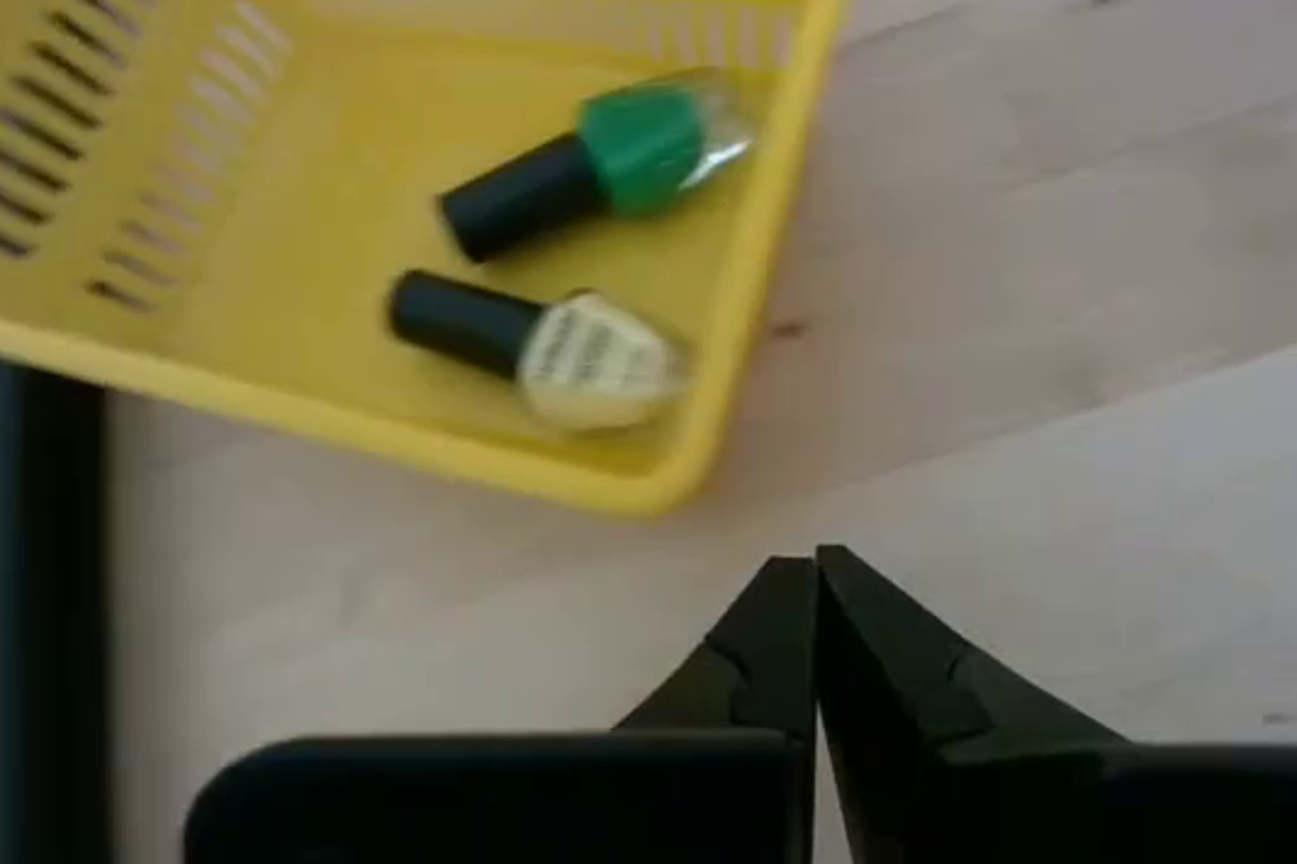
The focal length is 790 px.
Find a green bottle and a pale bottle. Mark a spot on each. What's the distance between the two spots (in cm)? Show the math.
Green bottle: at (587, 164), depth ≈ 15.7 cm
Pale bottle: at (534, 344), depth ≈ 14.7 cm
Difference across the image ≈ 3.8 cm
Depth difference = 15.7 − 14.7 = 1.0 cm
Total distance = √(difference across the image² + depth difference²) = √(3.8² + 1.0²) = 3.9 cm
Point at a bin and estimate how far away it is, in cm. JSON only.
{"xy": [96, 135], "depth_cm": 16.1}
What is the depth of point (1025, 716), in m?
0.061
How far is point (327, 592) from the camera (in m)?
0.153
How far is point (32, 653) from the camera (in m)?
0.144
